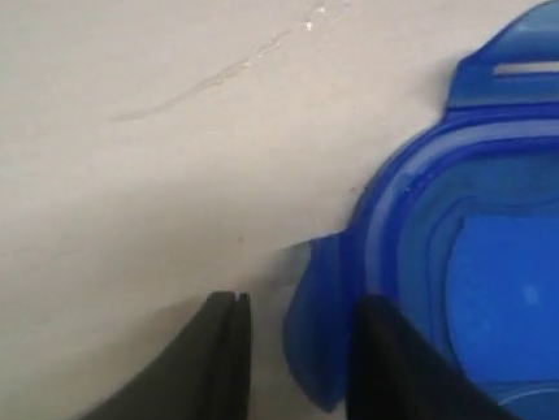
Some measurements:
Q1. What's the 3D distance the point at (260,204) to the point at (47,134)?
A1. The straight-line distance between the point at (260,204) and the point at (47,134) is 44 mm.

Q2. What's the 3D distance the point at (274,128) to the point at (255,129)?
A2. The straight-line distance between the point at (274,128) and the point at (255,129) is 4 mm.

Q3. What's the 3D distance the point at (120,224) to the point at (536,74)?
A3. The straight-line distance between the point at (120,224) and the point at (536,74) is 93 mm.

